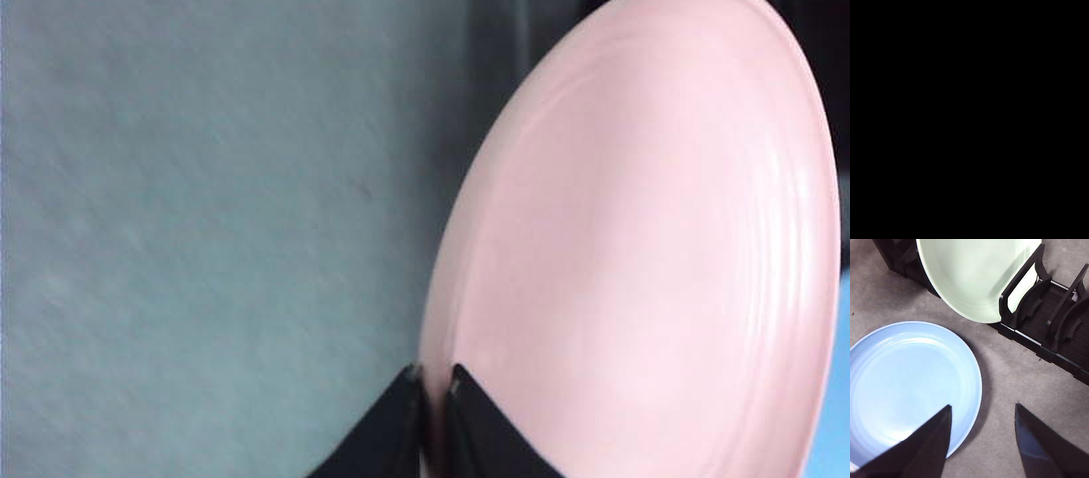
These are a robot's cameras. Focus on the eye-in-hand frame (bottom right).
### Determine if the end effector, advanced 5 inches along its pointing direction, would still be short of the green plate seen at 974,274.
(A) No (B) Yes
B

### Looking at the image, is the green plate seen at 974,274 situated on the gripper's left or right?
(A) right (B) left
B

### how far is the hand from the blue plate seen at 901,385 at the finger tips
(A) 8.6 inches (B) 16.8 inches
A

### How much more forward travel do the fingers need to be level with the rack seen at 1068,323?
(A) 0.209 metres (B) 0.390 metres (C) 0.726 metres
A

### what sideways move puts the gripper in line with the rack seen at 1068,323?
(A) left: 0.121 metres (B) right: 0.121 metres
B

